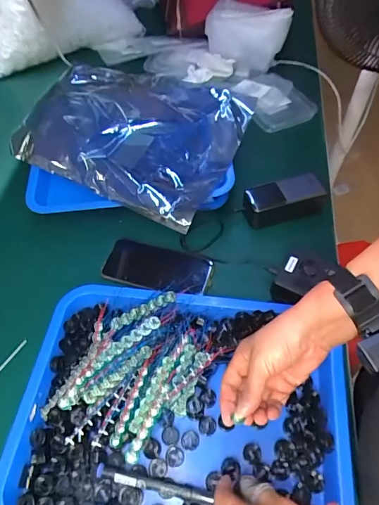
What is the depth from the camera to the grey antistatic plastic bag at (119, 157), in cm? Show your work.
Edge pixels: (47, 90), (226, 172)
Real span parallel to the image plane ≈ 31.2 cm
Span in the image = √((226 - 47)² + (172 - 90)²) = 197 px
Focal length ≈ 400 px
Depth = focal length · real span / span in the image = 400 · 31.2 / 197 = 63.4 cm
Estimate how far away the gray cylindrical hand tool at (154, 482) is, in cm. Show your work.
Edge pixels: (96, 470), (213, 499)
Real span parallel to the image plane ≈ 13.2 cm
Span in the image = √((213 - 96)² + (499 - 470)²) = 121 px
Depth = focal length · real span / span in the image = 400 · 13.2 / 121 = 43.6 cm
